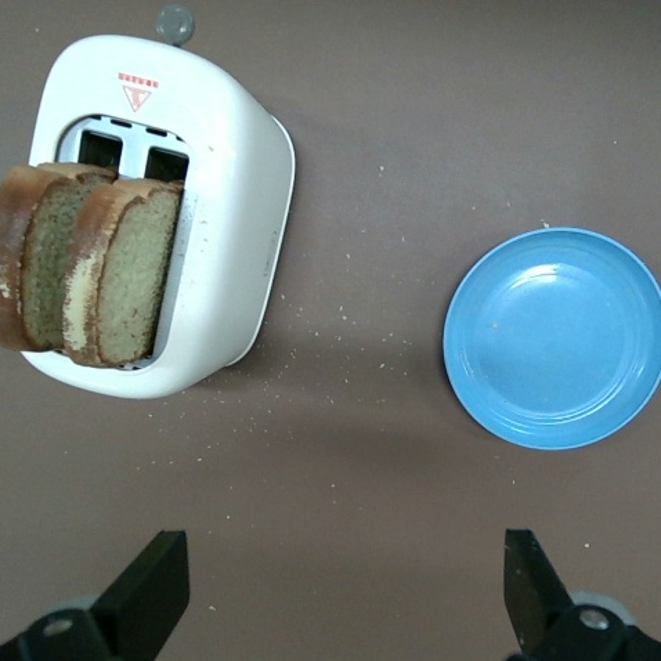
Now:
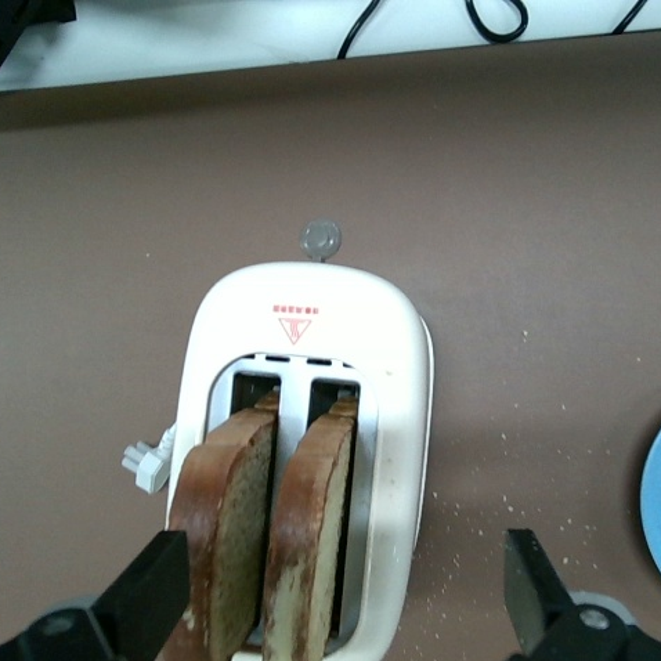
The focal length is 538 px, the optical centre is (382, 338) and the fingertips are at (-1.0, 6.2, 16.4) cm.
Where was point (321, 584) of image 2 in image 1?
[125, 297]
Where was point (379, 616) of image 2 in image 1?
[185, 345]
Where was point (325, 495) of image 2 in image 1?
[121, 215]
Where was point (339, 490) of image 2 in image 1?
[155, 234]
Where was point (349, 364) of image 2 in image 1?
[181, 138]
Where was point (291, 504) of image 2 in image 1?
[91, 214]
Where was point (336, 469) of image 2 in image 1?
[144, 208]
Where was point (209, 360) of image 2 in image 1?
[59, 114]
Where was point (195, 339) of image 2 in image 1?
[48, 93]
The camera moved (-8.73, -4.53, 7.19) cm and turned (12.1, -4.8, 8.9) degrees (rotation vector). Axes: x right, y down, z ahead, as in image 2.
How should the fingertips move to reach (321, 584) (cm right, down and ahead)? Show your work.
Same point in image 1: (125, 297)
Lens distortion: small
Corrected for the turn = (125, 297) rotated by (-12.1, 4.8, -8.9) degrees = (181, 446)
Shift in x = 181 - 321 = -140 px
Pixels from centre = 181 - 382 = -201 px
Depth = (focal length * move right - pixels from centre * move ahead) / shift = (538 * (-8.73) - (-201) * 7.19) / (-140) = (-4696.74 - (-1445.19)) / (-140) = -3251.55 / (-140) = 23.2 cm
Right of the camera = (x - centre x) * depth / focal length = (321 - 382) * 23.2 / 538 = -2.6 cm
Down from the camera = (y - centre y) * depth / focal length = (584 - 338) * 23.2 / 538 = 10.6 cm
From the fingertips = (right, down, depth) - fingertips = (-2.6, 10.6, 23.2) - (-1.0, 6.2, 16.4) = (-1.6, 4.4, 6.8) cm
Between the fingers? no
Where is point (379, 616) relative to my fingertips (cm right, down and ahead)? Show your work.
Same point in image 1: (185, 345)
Lens distortion: small
Corrected for the turn = (185, 345) rotated by (-12.1, 4.8, -8.9) degrees = (242, 486)
Shift in x = 242 - 379 = -137 px
Pixels from centre = 242 - 382 = -140 px
Depth = (focal length * move right - pixels from centre * move ahead) / shift = (538 * (-8.73) - (-140) * 7.19) / (-137) = (-4696.74 - (-1006.6)) / (-137) = -3690.14 / (-137) = 26.9 cm
Right of the camera = (x - centre x) * depth / focal length = (379 - 382) * 26.9 / 538 = -0.1 cm
Down from the camera = (y - centre y) * depth / focal length = (616 - 338) * 26.9 / 538 = 13.9 cm
From the fingertips = (right, down, depth) - fingertips = (-0.1, 13.9, 26.9) - (-1.0, 6.2, 16.4) = (0.9, 7.7, 10.5) cm
Between the fingers? no
